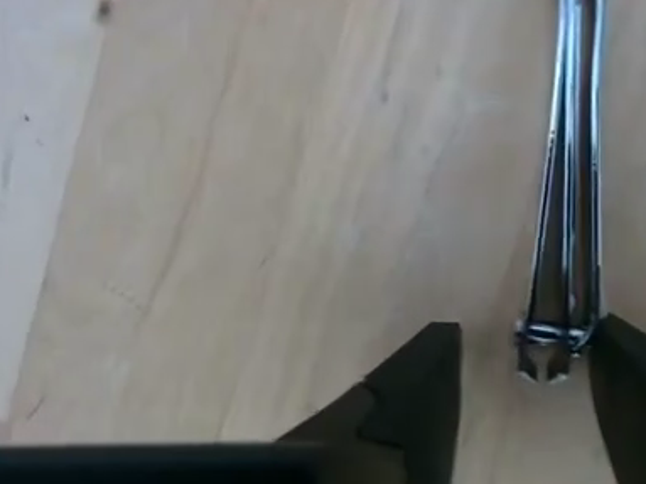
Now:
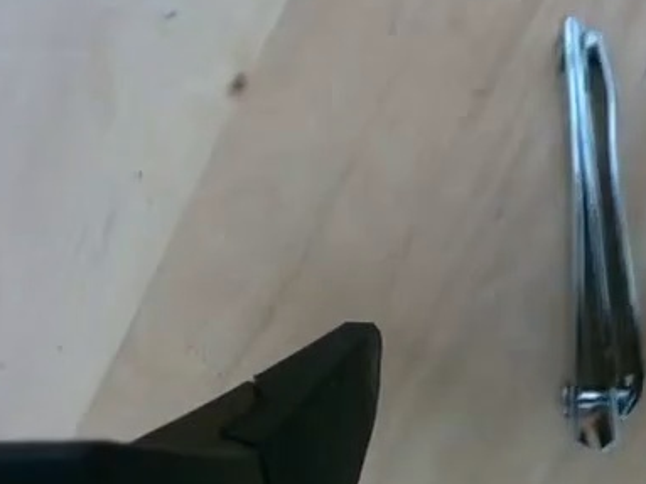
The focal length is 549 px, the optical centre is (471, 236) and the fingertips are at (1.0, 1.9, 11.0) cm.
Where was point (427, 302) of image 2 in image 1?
[327, 205]
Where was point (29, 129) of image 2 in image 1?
out of view
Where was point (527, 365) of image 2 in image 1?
[438, 259]
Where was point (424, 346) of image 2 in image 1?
[331, 251]
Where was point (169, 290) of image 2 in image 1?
[76, 230]
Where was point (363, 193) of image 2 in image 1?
[247, 101]
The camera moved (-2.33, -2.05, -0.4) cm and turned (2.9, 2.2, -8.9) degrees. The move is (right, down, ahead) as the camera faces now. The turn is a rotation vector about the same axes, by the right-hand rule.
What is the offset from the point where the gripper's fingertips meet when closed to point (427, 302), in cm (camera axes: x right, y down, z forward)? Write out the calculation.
Same point in image 1: (327, 205)
Lens distortion: small
Corrected for the turn = (327, 205) rotated by (-2.9, -2.2, 8.9) degrees = (309, 209)
Disparity in x = 309 − 427 = -118 px
Pixels from centre = 309 − 471 = -162 px
Depth = (focal length × move right − pixels from centre × move ahead) ÷ disparity = (549 × (-2.33) − (-162) × (-0.4)) ÷ (-118) = (-1279.17 − 64.8) ÷ (-118) = -1343.97 ÷ (-118) = 11.4 cm
Right of the camera = (x − centre x) × depth ÷ focal length = (427 − 471) × 11.4 ÷ 549 = -0.9 cm
Down from the camera = (y − centre y) × depth ÷ focal length = (302 − 236) × 11.4 ÷ 549 = 1.4 cm
Offset = (right, down, depth) − fingertips = (-0.9, 1.4, 11.4) − (1.0, 1.9, 11.0) = (-1.9, -0.5, 0.4) cm
If I closed now, would that point be between the fingertips? maybe
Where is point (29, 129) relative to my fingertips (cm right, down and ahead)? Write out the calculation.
Same point in image 1: out of view, so can't triangulate
Depth ≈ 11.7 cm
Right of the camera ≈ -9.6 cm
Down from the camera ≈ -2.3 cm
Offset = (right, down, depth) − fingertips = (-9.6, -2.3, 11.7) − (1.0, 1.9, 11.0) = (-10.6, -4.2, 0.7) cm
If I closed now, would that point be between the fingertips? no
